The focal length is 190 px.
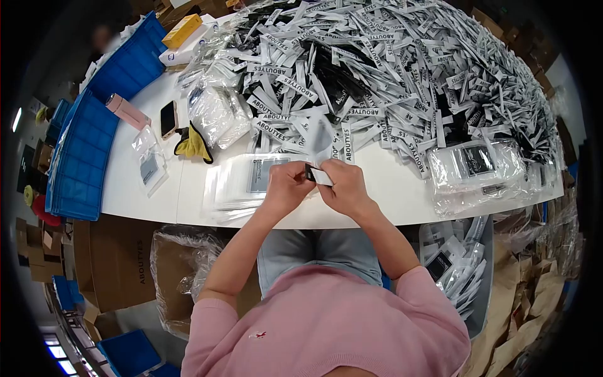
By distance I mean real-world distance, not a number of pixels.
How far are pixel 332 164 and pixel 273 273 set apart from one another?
1.311ft

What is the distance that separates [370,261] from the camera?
513 mm

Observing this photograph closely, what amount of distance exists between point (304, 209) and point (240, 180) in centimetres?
17.4

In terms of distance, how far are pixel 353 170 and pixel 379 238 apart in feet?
0.434

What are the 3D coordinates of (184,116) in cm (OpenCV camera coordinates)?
(-42.6, -26.7, 59.2)

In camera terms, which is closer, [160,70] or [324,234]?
[324,234]

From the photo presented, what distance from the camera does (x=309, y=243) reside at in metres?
0.603

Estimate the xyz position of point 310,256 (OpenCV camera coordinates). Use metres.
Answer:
(0.038, 0.216, 0.578)

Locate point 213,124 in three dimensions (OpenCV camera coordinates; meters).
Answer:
(-0.228, -0.171, 0.462)

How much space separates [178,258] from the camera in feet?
2.356

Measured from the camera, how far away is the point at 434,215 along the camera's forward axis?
1.358 feet

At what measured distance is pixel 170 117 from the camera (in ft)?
2.093

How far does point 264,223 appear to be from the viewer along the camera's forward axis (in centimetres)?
31.2

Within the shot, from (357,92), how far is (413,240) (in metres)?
0.491

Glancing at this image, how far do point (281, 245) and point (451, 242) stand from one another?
607 mm

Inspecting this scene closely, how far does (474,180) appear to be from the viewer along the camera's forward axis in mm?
342

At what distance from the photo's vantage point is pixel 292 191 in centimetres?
30.9

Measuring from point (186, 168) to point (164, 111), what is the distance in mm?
380

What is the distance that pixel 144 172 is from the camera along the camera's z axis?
1.688 ft
